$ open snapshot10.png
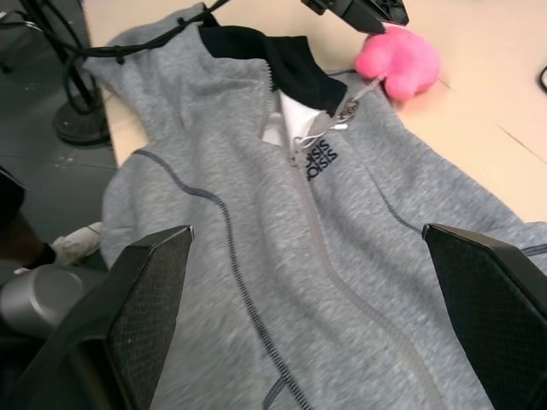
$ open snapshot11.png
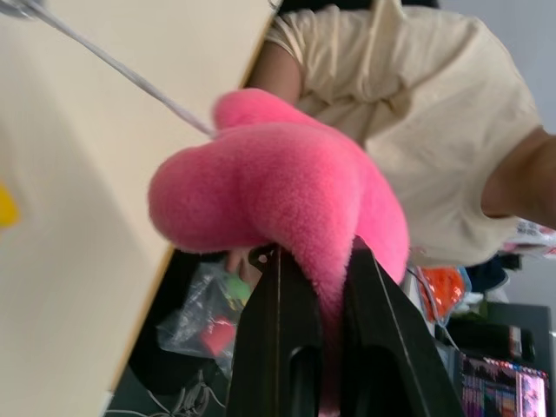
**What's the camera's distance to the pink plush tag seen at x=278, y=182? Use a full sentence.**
The pink plush tag seen at x=278, y=182 is at a depth of 7.1cm.

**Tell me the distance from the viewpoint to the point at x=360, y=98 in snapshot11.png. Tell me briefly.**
The point at x=360, y=98 in snapshot11.png sits 53.4cm from the camera.

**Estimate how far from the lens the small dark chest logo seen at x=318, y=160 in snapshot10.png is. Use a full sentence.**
From where the picture was taken, the small dark chest logo seen at x=318, y=160 in snapshot10.png is about 30.3cm away.

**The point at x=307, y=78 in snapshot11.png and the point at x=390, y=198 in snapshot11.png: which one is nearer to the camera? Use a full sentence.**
The point at x=307, y=78 in snapshot11.png and the point at x=390, y=198 in snapshot11.png differ in depth, and the closer of them is the point at x=390, y=198 in snapshot11.png.

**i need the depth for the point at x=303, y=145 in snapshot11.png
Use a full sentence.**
The camera depth at the point at x=303, y=145 in snapshot11.png is 7.5cm.

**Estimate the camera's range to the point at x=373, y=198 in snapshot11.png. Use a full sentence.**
The point at x=373, y=198 in snapshot11.png lies at roughly 9.3cm from the camera.

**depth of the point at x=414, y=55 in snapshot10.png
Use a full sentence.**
The z-distance from the camera to the point at x=414, y=55 in snapshot10.png is 34.0cm.

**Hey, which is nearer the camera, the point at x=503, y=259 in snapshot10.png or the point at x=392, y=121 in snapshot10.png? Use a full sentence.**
Comparing how far the point at x=503, y=259 in snapshot10.png and the point at x=392, y=121 in snapshot10.png are from the camera, the nearer is the point at x=503, y=259 in snapshot10.png.

